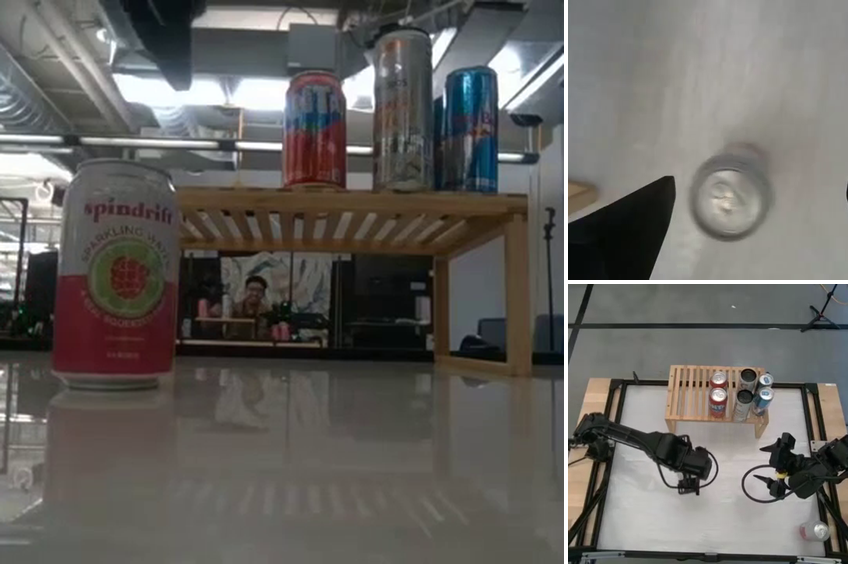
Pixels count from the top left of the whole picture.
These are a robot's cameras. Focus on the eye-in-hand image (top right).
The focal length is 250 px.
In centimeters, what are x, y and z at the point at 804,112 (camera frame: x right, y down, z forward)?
(11.1, -3.2, 27.9)

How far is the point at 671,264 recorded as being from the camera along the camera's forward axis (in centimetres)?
33.0

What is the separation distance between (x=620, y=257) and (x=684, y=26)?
28.2 centimetres

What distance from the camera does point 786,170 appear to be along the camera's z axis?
0.289m

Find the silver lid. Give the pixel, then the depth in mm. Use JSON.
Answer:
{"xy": [730, 195], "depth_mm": 188}

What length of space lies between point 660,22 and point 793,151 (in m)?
0.218

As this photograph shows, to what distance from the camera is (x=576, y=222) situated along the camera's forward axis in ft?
0.227

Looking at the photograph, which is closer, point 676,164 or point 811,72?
point 811,72

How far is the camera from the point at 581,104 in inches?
13.16

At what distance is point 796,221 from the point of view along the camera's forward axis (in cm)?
29.2

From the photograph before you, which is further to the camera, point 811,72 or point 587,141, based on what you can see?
point 587,141

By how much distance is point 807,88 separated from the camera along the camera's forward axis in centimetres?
27.6

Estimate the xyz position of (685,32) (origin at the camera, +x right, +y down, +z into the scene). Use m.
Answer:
(-0.026, -0.126, 0.299)

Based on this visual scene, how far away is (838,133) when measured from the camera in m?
0.273

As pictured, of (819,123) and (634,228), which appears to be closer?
(634,228)

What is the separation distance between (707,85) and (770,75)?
0.074 m

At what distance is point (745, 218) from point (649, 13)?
10.16 inches

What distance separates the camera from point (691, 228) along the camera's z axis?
32.0 cm
